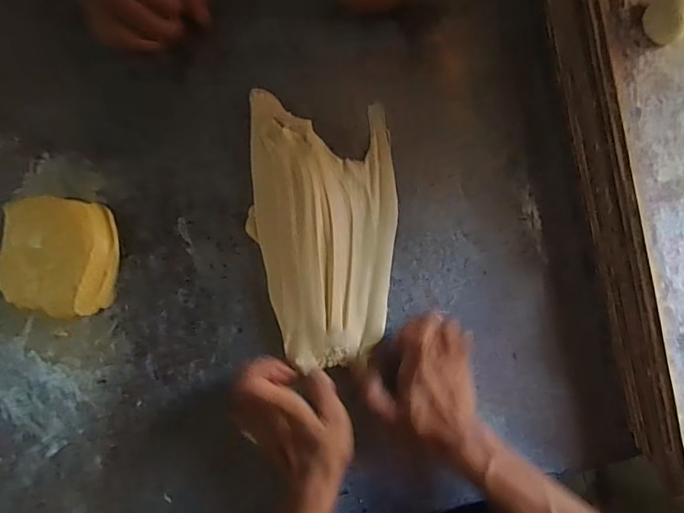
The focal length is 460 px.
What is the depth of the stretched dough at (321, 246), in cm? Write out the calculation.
Opposite edges: (311, 121), (302, 369)
Real size ≈ 24.8 cm
Size in pixels = sqrt((311 - 302)^2 + (369 - 121)^2) = 248 px
Depth = focal length * real size / size in pixels = 460 * 24.8 / 248 = 46.0 cm
